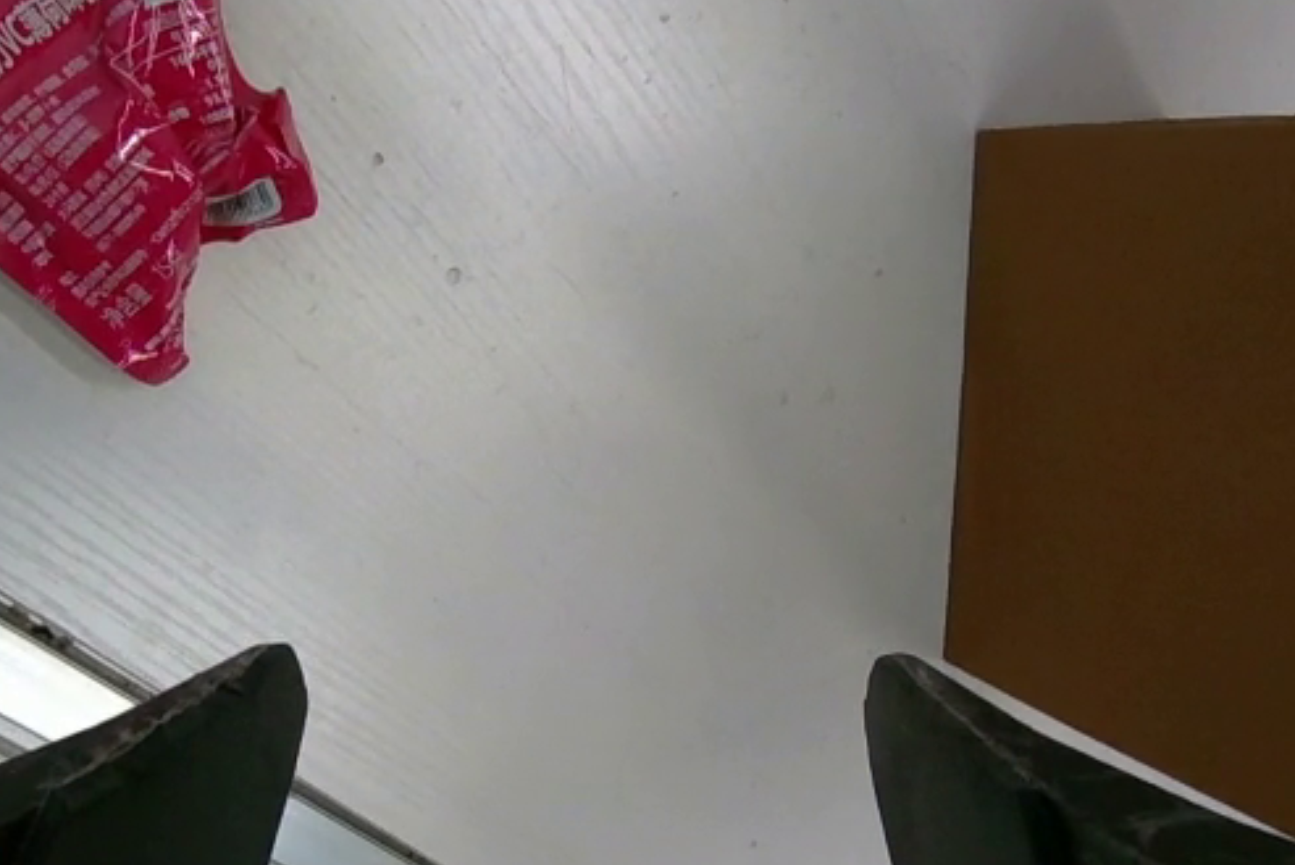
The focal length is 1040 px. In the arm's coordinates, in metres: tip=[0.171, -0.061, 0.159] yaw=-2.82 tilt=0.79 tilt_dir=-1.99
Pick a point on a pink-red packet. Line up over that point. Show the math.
Pink-red packet: at (22, 56)
Where the gripper would land: (277, 450)
Error right in the image ≈ -0.045 m
Error up in the image ≈ 0.089 m
Image right, in the arm's axes = (cos(yaw), sin(yaw)) = (cos(-2.82), sin(-2.82)) = (-0.949, -0.316)
Image up, in the arm's axes = (-sin(yaw), cos(yaw)) = (0.316, -0.949)
Move = error right · image right + error up · image up = -0.045 · (-0.949, -0.316) + 0.089 · (0.316, -0.949) = (0.071, -0.070) m
New position = tip + move = (0.171, -0.061) + (0.071, -0.070) = (0.242, -0.131) m
Distance to move = √(0.071² + (-0.070)²) = 0.100 m
Lined up to begin with (within 0.02 m)? 0.100 ≥ 0.02, so no
